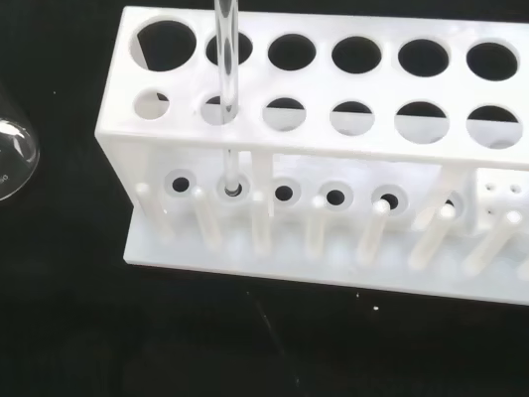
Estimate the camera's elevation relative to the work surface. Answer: 31.1 cm
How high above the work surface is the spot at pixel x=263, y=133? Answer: 9.0 cm
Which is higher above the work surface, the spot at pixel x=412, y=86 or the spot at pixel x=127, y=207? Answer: the spot at pixel x=412, y=86
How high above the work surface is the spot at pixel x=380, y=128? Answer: 9.0 cm
